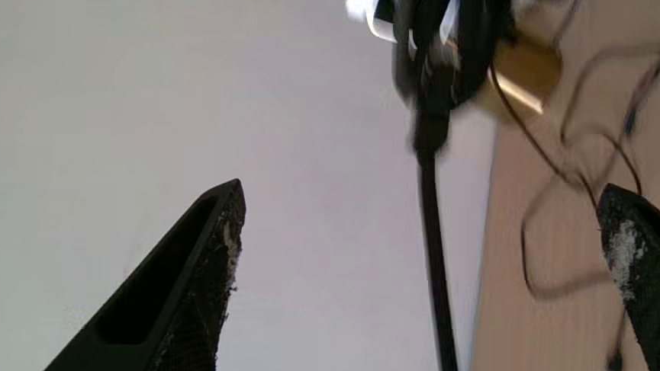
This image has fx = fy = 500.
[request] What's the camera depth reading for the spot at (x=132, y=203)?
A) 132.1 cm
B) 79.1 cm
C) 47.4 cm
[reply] C) 47.4 cm
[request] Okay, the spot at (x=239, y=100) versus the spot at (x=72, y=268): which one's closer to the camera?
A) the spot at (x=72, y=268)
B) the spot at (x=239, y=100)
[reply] A) the spot at (x=72, y=268)
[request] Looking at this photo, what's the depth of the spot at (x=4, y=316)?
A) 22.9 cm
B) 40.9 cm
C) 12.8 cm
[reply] B) 40.9 cm
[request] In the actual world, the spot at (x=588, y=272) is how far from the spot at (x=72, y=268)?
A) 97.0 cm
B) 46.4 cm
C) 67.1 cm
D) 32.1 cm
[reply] B) 46.4 cm
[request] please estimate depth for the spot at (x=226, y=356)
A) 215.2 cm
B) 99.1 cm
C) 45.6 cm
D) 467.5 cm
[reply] C) 45.6 cm
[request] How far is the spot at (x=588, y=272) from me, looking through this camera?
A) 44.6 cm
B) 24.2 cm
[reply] A) 44.6 cm
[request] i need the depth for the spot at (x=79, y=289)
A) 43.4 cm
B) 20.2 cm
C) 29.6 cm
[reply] A) 43.4 cm
